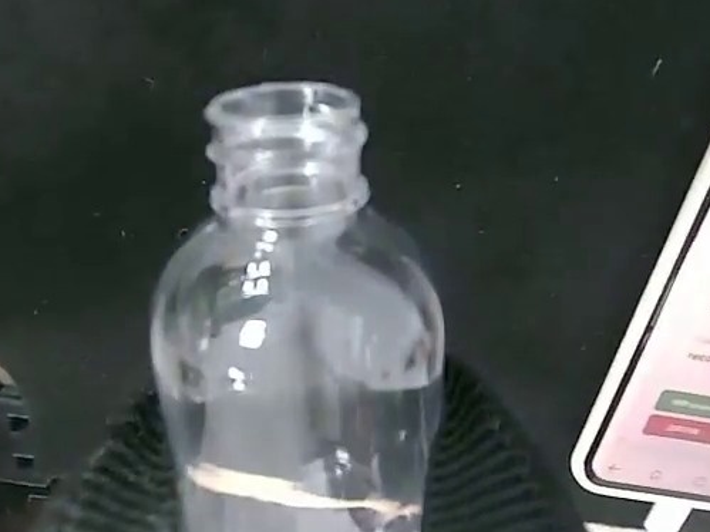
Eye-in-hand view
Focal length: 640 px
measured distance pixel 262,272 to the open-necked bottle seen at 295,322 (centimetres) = 1.0
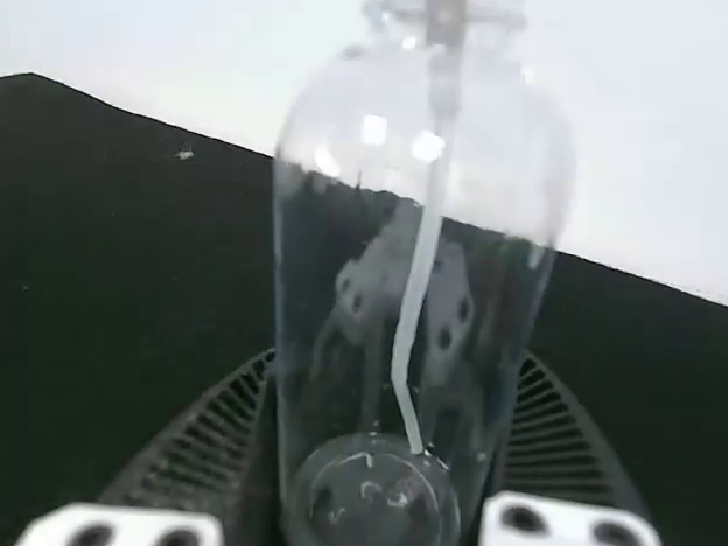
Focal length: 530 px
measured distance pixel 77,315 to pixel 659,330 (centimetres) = 19.8
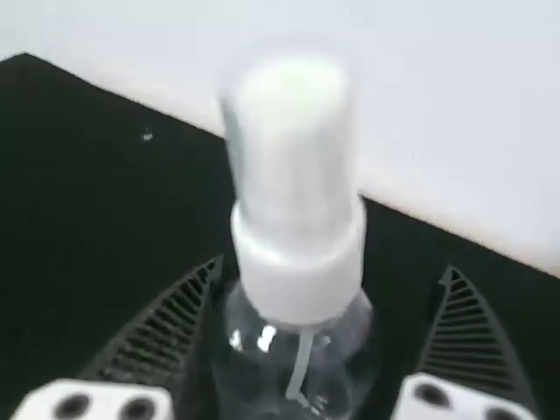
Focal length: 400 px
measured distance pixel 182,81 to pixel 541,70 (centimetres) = 23.0
